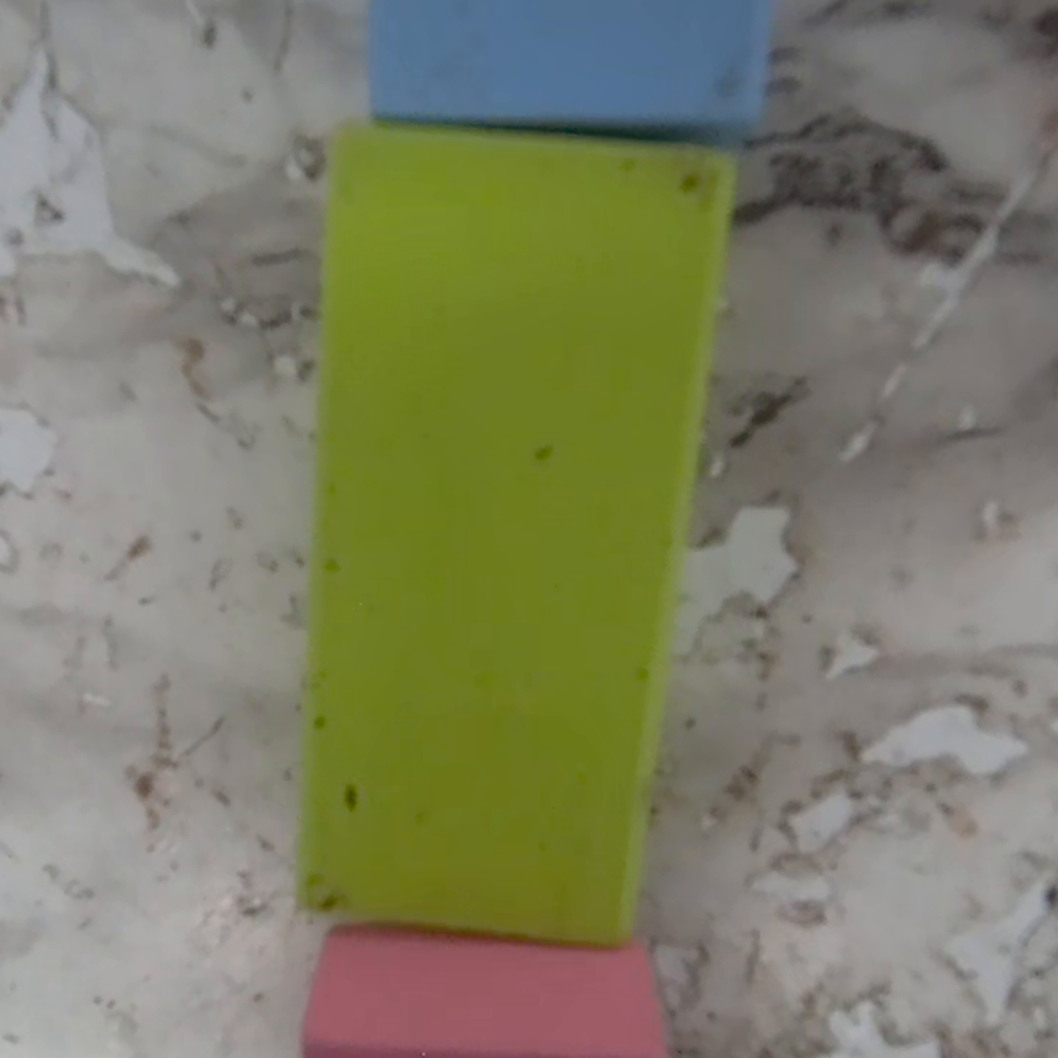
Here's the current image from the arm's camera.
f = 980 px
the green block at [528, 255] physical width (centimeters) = 2.9
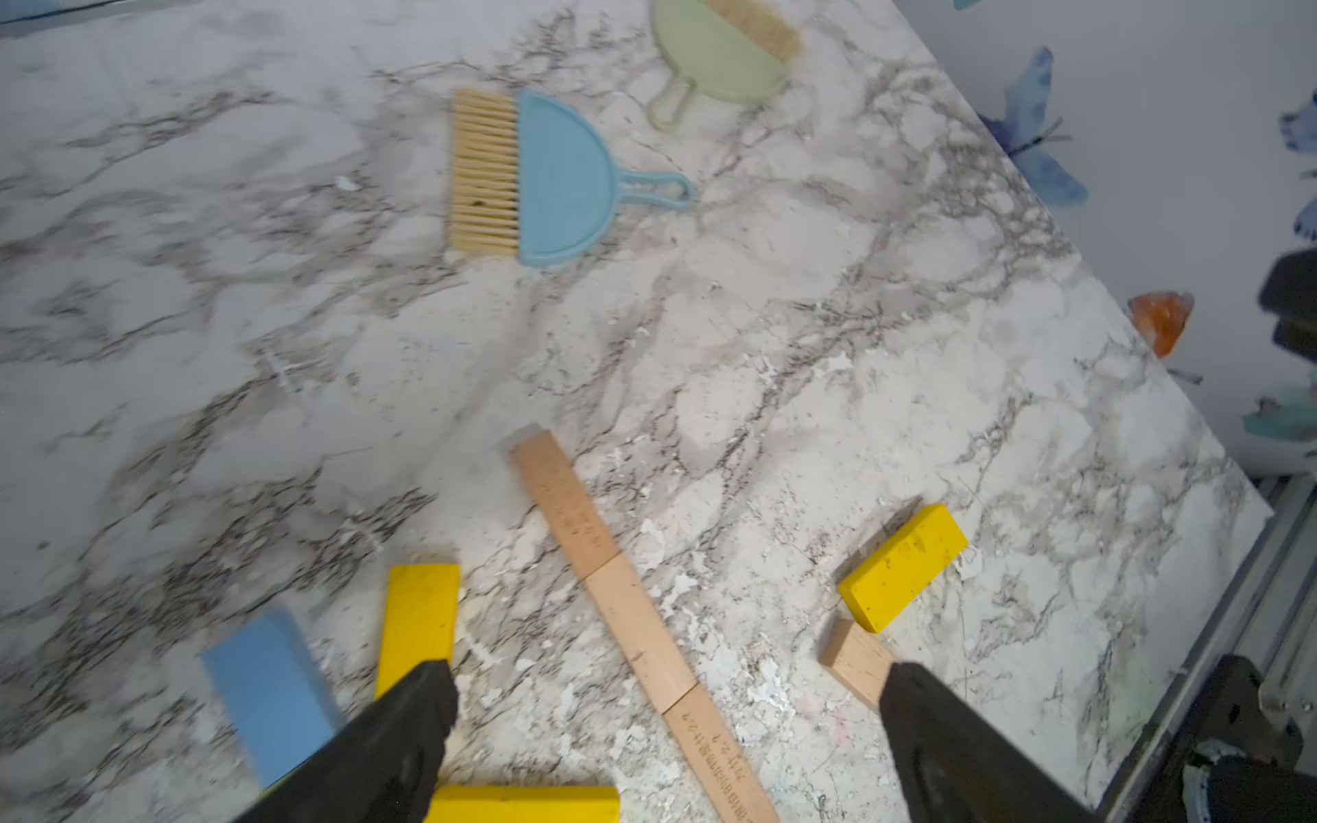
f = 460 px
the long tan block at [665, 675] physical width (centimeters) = 2.5
